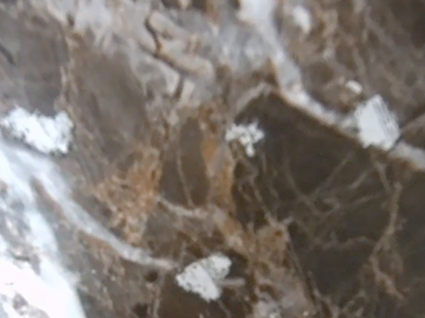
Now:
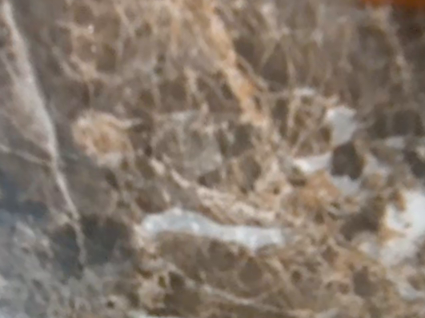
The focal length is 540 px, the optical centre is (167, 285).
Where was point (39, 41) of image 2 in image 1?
out of view
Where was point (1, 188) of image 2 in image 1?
out of view
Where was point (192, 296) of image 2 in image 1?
out of view
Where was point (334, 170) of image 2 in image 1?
out of view
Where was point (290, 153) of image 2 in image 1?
out of view
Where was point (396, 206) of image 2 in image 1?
out of view
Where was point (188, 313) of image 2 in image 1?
out of view
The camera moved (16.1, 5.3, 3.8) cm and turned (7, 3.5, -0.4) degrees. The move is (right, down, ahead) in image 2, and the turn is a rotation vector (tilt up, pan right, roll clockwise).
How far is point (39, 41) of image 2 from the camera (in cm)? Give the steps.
Match in image 1: out of view, so can't triangulate
Depth ≈ 8.0 cm
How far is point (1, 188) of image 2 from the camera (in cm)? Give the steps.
Match in image 1: out of view, so can't triangulate
Depth ≈ 8.4 cm
